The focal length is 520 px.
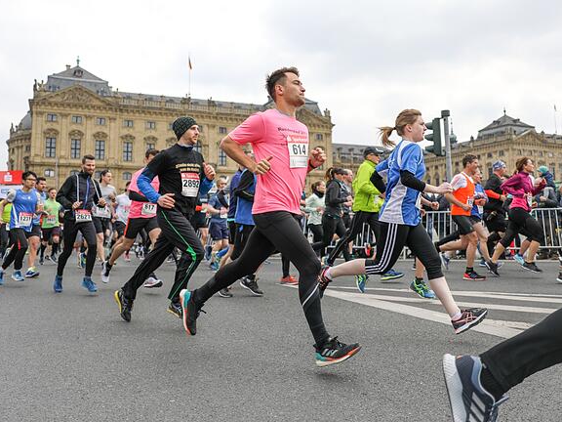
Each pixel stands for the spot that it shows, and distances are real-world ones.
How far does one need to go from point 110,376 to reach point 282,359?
1.13 meters

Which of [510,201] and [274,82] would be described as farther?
[510,201]

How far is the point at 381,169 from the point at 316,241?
5.77 meters

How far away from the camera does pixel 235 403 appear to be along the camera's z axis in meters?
2.67

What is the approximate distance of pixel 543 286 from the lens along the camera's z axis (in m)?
7.86

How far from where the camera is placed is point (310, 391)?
2.87 meters

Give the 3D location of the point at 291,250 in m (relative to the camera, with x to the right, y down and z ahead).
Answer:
(0.07, 0.27, 3.61)

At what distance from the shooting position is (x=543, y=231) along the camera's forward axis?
13.5 meters

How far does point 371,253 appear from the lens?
1422cm

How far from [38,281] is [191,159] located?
215 inches

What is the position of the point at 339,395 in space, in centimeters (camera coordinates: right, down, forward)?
(31, 98, 279)

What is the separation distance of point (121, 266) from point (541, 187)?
10760 mm

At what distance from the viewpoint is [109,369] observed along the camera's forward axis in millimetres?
3396

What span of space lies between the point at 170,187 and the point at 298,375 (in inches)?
118

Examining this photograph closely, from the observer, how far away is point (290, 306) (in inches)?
246

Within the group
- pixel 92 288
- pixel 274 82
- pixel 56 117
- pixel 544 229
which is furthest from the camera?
pixel 56 117

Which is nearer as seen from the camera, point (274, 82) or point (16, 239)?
point (274, 82)

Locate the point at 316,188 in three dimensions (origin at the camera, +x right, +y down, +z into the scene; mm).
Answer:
(822, -531, 12012)

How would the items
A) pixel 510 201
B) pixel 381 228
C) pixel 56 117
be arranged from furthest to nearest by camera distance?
1. pixel 56 117
2. pixel 510 201
3. pixel 381 228

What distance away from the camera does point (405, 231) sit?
4.92 meters

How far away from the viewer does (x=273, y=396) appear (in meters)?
2.78

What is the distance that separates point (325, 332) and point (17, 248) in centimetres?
820

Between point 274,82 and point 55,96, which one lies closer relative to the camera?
point 274,82
